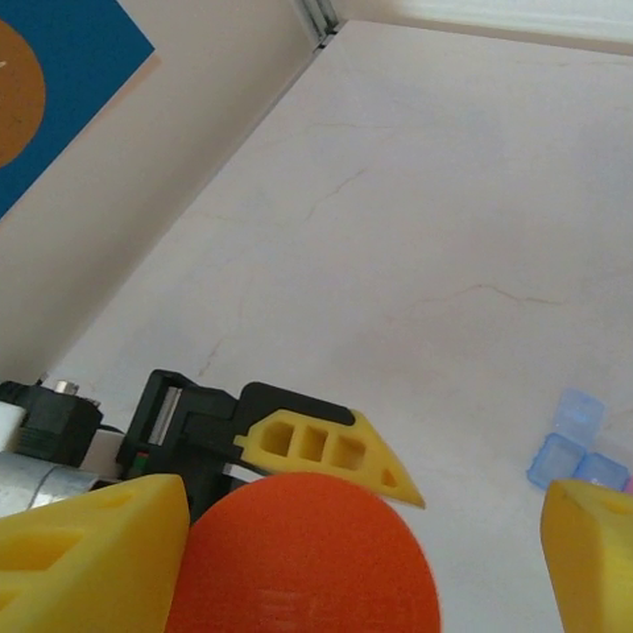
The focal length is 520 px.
- Camera distance of the containers seen at <604, 470>? (Unit: inches) Return JSON.
- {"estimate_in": 13.3}
- Does the end effector have to travel left to line up with the containers seen at <604, 470>? Return JSON.
- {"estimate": false}
